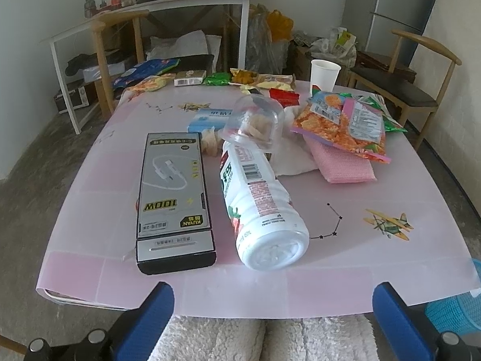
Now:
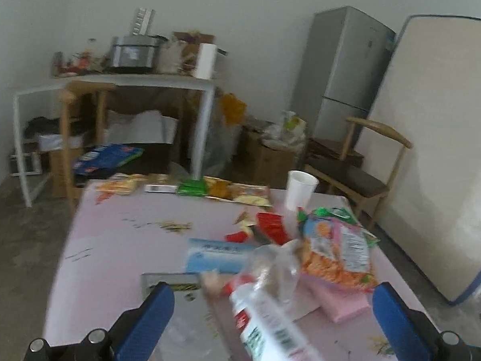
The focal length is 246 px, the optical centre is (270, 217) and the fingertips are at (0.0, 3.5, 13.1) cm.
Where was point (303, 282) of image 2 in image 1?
[301, 142]
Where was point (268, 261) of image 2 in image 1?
[250, 106]
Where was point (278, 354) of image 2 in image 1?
[239, 184]
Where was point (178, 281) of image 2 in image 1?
[178, 137]
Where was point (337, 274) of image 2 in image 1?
[336, 134]
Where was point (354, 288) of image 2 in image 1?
[353, 150]
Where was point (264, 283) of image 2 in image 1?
[245, 125]
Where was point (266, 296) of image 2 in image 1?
[248, 139]
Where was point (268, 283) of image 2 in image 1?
[249, 126]
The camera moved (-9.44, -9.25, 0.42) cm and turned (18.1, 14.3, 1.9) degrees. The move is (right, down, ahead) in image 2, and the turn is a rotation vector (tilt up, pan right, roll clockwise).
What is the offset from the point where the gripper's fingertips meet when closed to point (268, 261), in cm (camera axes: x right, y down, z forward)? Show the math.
Match in image 1: (250, 106)
Lens distortion: small
Without the rotation = (250, 106) rotated by (-18.1, -14.3, -1.9) degrees = (187, 189)
Parallax in x = 187 - 268 = -81 px
Pixels from centre = 187 - 270 = -83 px
Depth = (focal length × move right - pixels from centre × move ahead) / parallax = (246 × (-9.44) - (-83) × 0.42) / (-81) = (-2322.24 - (-34.86)) / (-81) = -2287.38 / (-81) = 28.2 cm
Right of the camera ≈ -0.3 cm
Down from the camera ≈ 5.2 cm
Offset = (right, down, depth) - fingertips = (-0.3, 5.2, 28.2) - (0.0, 3.5, 13.1) = (-0.3, 1.7, 15.1) cm
Is that point where the fingertips would close? no
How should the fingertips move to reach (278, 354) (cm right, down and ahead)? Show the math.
Match in image 1: (239, 184)
Lens distortion: large, but it has little effect on this depth
Without the rotation = (239, 184) rotated by (-18.1, -14.3, -1.9) degrees = (172, 265)
Parallax in x = 172 - 278 = -106 px
Pixels from centre = 172 - 270 = -98 px
Depth = (focal length × move right - pixels from centre × move ahead) / parallax = (246 × (-9.44) - (-98) × 0.42) / (-106) = (-2322.24 - (-41.16)) / (-106) = -2281.08 / (-106) = 21.5 cm
Right of the camera ≈ 0.7 cm
Down from the camera ≈ 13.5 cm
Offset = (right, down, depth) - fingertips = (0.7, 13.5, 21.5) - (0.0, 3.5, 13.1) = (0.7, 10.0, 8.4) cm
Is that point where the fingertips would close? no
